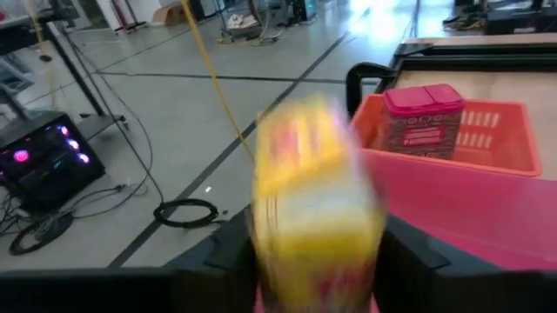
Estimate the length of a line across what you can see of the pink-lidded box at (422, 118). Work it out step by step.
Real size ≈ 6.8 cm
Edges: (384, 113), (460, 123)
Size in the image = √((460 - 384)² + (123 - 113)²) = 77 px
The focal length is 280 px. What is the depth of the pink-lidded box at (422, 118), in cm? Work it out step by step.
Distance = focal length × real size / size in the image = 280 × 6.8 / 77 = 24.7 cm
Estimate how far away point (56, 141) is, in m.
1.712
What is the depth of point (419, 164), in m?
0.219
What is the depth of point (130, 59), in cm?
424.1
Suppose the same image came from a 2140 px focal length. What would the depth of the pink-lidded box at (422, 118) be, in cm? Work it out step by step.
Distance = focal length × real size / size in the image = 2140 × 6.8 / 77 = 189.0 cm
